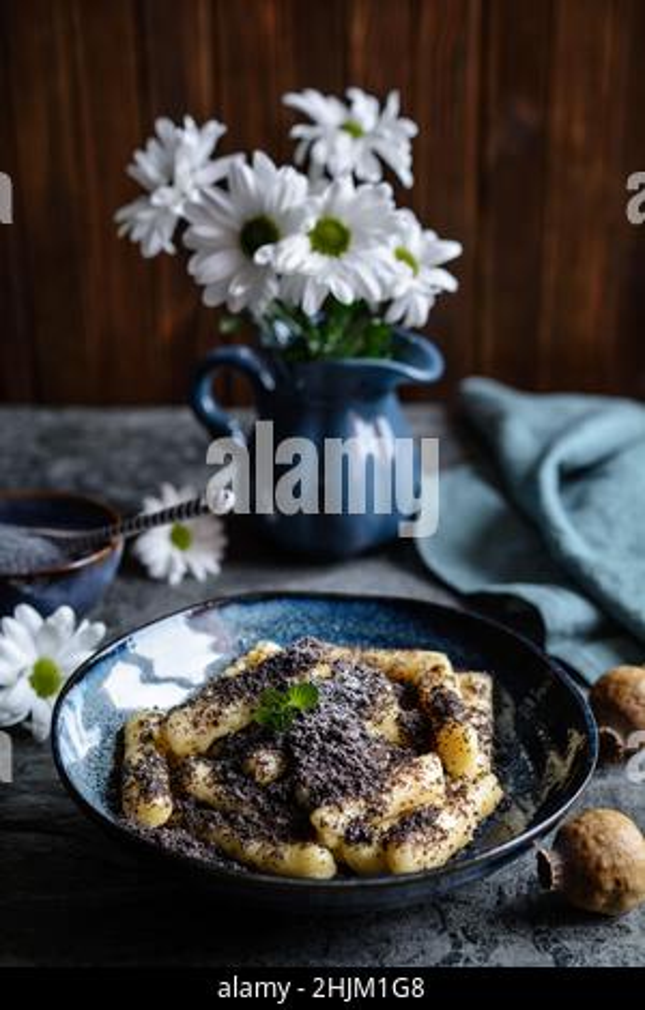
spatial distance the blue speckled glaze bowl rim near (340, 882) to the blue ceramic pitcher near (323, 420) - 37cm
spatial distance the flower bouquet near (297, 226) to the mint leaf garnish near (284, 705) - 27cm
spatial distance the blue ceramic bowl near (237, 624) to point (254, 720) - 11cm
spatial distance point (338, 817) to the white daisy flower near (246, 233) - 34cm
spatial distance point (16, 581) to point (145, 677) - 10cm
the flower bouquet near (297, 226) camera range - 101cm
